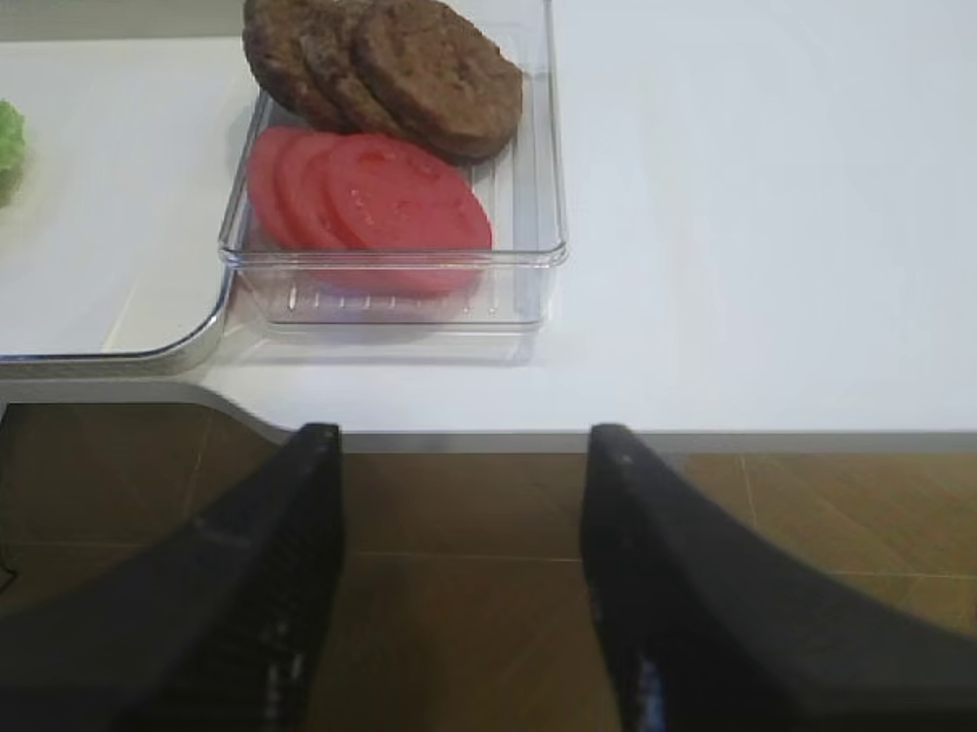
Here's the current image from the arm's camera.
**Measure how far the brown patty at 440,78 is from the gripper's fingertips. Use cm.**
28.6

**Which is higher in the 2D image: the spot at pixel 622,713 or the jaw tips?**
the jaw tips

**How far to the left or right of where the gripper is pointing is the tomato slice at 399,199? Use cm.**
left: 2.7

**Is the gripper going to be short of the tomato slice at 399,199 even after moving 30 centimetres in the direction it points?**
no

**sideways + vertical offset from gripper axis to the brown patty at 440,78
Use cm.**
left: 0.9, up: 3.8

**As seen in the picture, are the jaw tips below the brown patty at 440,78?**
yes

